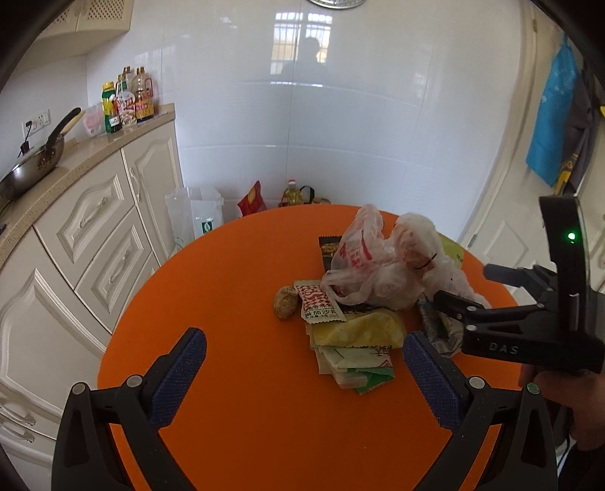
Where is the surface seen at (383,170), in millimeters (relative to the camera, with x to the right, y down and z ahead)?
(430, -436, 1125)

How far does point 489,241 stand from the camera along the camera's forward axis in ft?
3.267

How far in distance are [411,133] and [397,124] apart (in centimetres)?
8.8

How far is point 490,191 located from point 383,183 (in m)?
0.668

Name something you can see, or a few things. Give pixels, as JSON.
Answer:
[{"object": "wok", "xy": [30, 166]}, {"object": "stacked packets", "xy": [352, 363]}]

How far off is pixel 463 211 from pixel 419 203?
34.2 centimetres

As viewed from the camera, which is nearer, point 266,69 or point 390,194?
point 266,69

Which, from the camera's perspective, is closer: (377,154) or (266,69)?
(266,69)

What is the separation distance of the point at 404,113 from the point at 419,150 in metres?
0.217

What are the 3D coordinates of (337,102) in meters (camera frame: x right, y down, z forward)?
(0.166, -0.692, 0.904)

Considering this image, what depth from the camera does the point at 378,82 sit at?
80.9 cm

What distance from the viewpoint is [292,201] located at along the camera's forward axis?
1.165 m

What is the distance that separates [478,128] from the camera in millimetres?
856

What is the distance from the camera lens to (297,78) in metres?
0.832

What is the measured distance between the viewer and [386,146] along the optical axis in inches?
40.57

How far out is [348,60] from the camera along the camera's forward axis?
751 mm

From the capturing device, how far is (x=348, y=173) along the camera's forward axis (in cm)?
115.4
